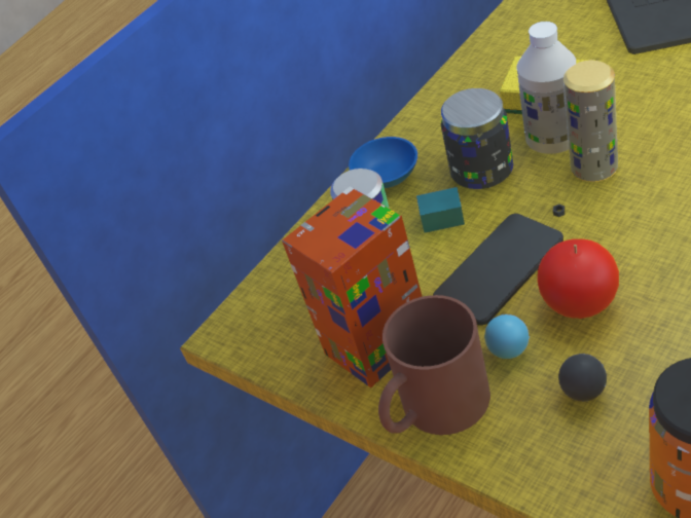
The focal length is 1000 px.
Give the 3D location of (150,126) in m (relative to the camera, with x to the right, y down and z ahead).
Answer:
(-0.226, -0.153, 1.166)

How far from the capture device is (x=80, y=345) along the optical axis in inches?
86.67

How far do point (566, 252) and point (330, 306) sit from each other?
233 millimetres

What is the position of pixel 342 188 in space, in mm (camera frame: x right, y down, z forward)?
(-2, -70, 994)

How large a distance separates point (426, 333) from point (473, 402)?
0.271ft

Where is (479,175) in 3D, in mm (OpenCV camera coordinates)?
(152, -95, 1124)

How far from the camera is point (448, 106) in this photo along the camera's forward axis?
3.641 ft

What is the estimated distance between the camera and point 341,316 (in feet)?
3.00

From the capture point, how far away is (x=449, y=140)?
110.6 cm

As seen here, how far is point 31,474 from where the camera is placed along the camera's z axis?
1.98 metres

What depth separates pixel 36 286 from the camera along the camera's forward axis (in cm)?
237.2

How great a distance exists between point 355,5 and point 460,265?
51.1 centimetres

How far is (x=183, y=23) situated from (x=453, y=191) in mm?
368

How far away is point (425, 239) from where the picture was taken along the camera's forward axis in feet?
3.64

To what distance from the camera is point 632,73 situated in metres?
1.23

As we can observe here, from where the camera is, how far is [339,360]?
1.00 m

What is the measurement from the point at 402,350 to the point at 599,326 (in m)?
0.20
